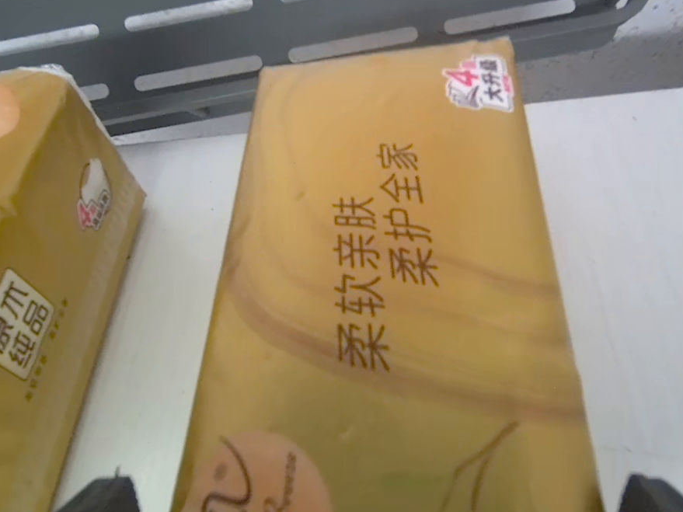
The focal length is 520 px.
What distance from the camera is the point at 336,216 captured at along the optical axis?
0.399ft

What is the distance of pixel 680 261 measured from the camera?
0.601 feet

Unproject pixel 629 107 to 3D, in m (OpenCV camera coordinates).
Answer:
(0.131, -0.063, 0.224)

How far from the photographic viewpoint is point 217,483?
9.5cm

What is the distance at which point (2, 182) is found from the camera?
16.5 centimetres

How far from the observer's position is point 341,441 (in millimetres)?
94

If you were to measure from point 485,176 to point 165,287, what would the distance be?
0.14 meters

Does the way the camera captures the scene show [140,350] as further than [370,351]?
Yes

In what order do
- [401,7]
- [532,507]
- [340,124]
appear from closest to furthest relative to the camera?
[532,507]
[340,124]
[401,7]

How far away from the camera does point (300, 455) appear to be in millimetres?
94

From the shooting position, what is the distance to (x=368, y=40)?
11.33 inches

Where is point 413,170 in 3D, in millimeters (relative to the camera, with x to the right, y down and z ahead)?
(18, -20, 126)

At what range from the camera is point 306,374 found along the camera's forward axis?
10.1 centimetres

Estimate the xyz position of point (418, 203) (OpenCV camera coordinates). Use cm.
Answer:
(1.8, -1.2, 12.0)

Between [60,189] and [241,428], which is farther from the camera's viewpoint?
[60,189]

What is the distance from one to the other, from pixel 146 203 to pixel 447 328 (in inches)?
7.28

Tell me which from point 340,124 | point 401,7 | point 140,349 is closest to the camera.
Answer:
point 340,124

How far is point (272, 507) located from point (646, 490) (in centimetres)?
6.4

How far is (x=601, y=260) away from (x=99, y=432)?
0.621 feet

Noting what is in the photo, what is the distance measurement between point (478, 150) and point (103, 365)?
0.16m

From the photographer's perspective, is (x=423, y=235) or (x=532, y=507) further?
(x=423, y=235)

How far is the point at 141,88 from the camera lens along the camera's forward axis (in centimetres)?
30.3

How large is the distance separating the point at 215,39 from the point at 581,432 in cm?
27.4
